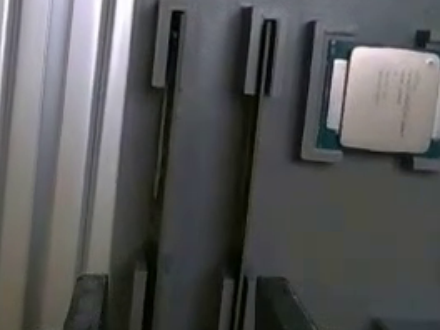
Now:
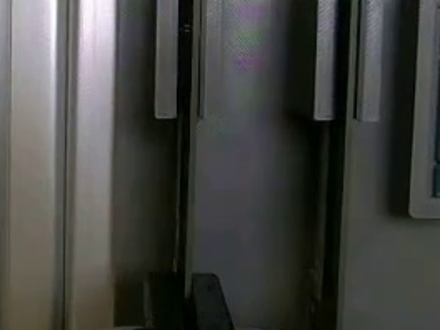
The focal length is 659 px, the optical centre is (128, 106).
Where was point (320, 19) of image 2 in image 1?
[251, 35]
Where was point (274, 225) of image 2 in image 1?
[221, 158]
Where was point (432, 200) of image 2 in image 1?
[315, 149]
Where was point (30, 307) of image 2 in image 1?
[67, 199]
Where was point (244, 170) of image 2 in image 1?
[205, 123]
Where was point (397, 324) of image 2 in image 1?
[292, 226]
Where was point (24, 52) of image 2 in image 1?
[77, 40]
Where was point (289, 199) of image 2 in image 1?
[231, 143]
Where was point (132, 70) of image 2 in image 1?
[142, 57]
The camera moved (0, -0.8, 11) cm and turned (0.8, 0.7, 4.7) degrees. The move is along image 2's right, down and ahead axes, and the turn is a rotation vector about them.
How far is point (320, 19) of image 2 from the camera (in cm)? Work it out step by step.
Match in image 1: (251, 35)
Lens distortion: small
Corrected for the turn = (251, 35) rotated by (-0.8, -0.7, -4.7) degrees = (237, 35)
Shift in x = 237 - 320 = -83 px
Pixels from centre = 237 - 128 = 109 px
Depth = (focal length * move right - pixels from centre * move ahead) / shift = (659 * 0 - 109 * 11) / (-83) = (0 - 1199) / (-83) = -1199 / (-83) = 14.4 cm
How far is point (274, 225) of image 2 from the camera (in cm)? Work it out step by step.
Match in image 1: (221, 158)
Lens distortion: small
Corrected for the turn = (221, 158) rotated by (-0.8, -0.7, -4.7) degrees = (217, 160)
Shift in y = 160 - 225 = -65 px
Pixels from centre = 160 - 106 = 54 px
Depth = (focal length * move down - pixels from centre * move ahead) / shift = (659 * (-0.8) - 54 * 11) / (-65) = (-527.2 - 594) / (-65) = -1121.2 / (-65) = 17.2 cm
